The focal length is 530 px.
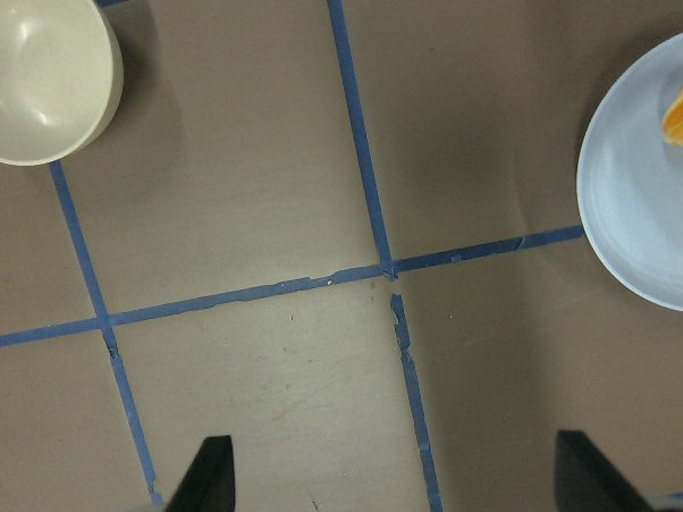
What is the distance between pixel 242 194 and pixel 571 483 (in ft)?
1.067

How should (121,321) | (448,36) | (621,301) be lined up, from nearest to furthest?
(448,36)
(621,301)
(121,321)

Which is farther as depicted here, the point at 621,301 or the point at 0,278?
the point at 0,278

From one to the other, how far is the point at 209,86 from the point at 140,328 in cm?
20.3

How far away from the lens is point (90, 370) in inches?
17.60

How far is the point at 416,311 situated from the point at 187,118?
0.231 meters

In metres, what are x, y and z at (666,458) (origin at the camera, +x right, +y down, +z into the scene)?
(0.265, 0.165, 0.423)

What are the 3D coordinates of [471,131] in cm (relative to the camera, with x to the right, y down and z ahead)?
(9.6, -9.2, 38.8)

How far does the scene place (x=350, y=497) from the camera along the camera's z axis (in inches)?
17.76

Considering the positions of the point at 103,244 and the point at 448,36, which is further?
the point at 103,244

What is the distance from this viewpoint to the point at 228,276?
423mm

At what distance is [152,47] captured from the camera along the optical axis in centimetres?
39.5

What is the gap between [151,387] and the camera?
44.6 cm

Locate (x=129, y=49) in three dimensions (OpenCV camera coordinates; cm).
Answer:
(-15.8, -15.5, 39.6)

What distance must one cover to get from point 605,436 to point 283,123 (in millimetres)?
358

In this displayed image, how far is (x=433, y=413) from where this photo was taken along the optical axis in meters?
0.431

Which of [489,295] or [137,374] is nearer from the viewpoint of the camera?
[489,295]

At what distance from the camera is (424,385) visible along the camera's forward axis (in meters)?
0.427

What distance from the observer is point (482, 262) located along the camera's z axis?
1.330ft

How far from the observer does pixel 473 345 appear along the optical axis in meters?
0.418

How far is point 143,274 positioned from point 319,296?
0.144 meters

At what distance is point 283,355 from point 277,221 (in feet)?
0.362

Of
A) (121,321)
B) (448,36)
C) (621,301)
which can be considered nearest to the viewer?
(448,36)
